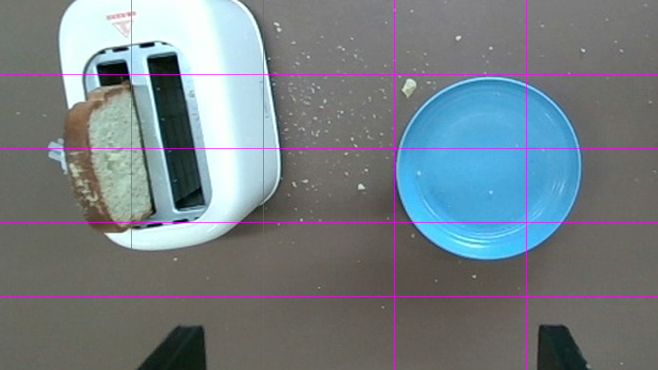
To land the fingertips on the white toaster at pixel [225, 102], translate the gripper 14 centimetres left, 5 centimetres up and 30 centimetres forward.
